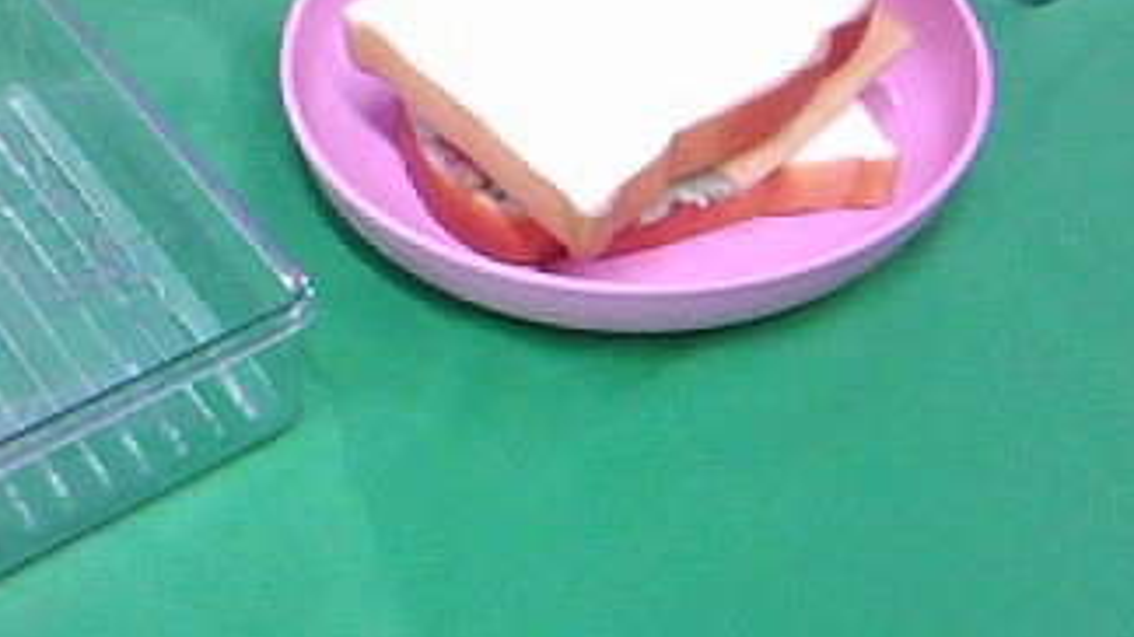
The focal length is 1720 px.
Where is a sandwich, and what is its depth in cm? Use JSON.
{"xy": [621, 75], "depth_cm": 48.2}
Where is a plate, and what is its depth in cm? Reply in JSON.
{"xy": [754, 267], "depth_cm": 49.0}
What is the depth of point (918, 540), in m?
0.435
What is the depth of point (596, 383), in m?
0.472
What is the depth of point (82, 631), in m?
0.423
